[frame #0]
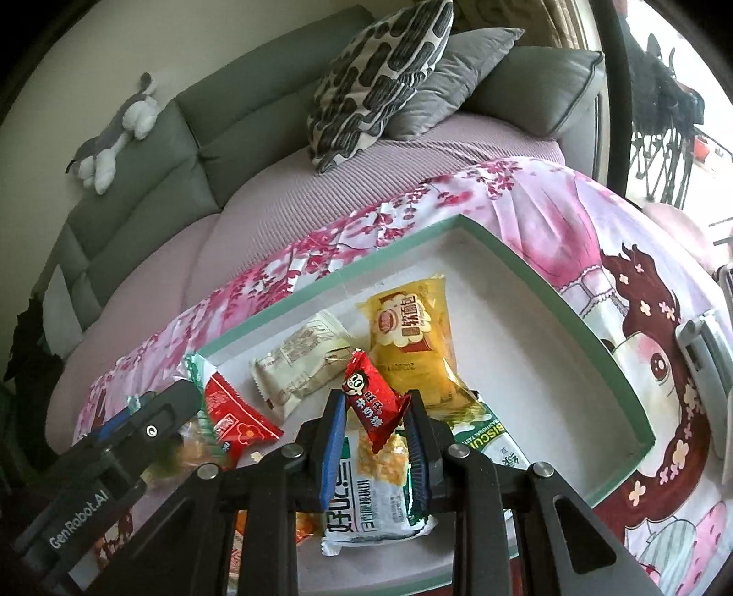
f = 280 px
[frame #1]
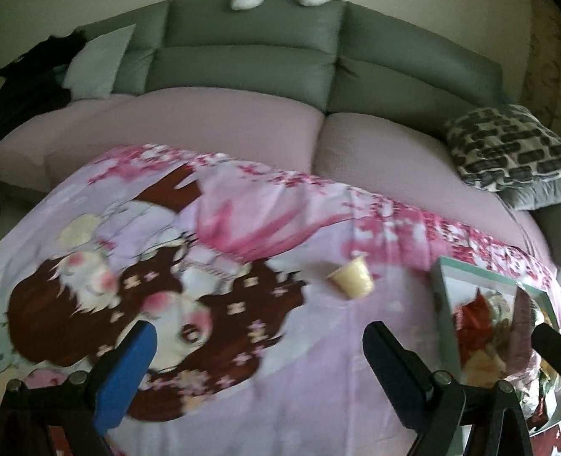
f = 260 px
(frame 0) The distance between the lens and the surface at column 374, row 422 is 0.11 meters.
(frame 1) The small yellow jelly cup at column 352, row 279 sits 0.24 meters from the camera.
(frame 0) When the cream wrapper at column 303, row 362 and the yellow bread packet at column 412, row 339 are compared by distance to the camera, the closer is the yellow bread packet.
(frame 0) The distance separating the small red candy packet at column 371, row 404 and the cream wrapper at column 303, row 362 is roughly 0.10 meters.
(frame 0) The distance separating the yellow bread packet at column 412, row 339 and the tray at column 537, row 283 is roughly 0.10 meters.
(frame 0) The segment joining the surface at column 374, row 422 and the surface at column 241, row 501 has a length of 0.06 meters.
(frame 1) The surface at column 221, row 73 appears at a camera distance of 0.84 meters.
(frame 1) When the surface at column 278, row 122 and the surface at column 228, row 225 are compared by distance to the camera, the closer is the surface at column 228, row 225.
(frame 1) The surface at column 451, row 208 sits 0.42 meters from the camera.
